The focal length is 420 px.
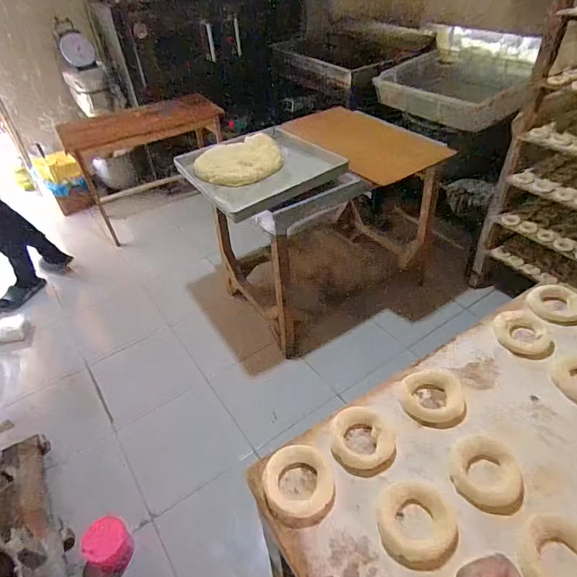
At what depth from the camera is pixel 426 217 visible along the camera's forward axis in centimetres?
195.2

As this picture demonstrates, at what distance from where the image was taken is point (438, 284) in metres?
2.13

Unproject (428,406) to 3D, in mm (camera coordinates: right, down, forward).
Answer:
(188, 159, 567)

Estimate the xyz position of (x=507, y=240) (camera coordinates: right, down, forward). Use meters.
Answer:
(1.010, -0.219, 1.939)

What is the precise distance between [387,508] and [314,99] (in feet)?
8.31

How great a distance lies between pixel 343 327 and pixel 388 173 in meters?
0.78

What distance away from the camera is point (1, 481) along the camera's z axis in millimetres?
1467

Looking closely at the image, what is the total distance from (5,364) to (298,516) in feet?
6.96

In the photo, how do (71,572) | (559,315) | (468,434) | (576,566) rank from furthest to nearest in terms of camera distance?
(71,572) > (559,315) > (468,434) > (576,566)

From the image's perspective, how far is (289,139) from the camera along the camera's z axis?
1.78 metres

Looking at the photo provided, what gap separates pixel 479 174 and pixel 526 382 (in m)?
1.55

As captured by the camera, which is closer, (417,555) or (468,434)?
(417,555)

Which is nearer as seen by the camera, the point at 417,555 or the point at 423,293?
the point at 417,555

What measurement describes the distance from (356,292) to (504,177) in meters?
0.82

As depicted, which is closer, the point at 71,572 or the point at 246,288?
the point at 71,572

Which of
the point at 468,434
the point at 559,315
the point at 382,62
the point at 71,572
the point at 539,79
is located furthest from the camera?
the point at 382,62

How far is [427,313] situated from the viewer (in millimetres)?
2152

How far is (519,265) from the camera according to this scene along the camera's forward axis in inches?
76.14

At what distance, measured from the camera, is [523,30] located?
1922mm

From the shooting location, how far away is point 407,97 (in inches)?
78.84

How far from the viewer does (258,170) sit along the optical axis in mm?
1608

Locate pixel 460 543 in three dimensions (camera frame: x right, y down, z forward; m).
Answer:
(0.183, 0.271, 0.447)

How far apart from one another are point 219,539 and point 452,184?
1737 mm
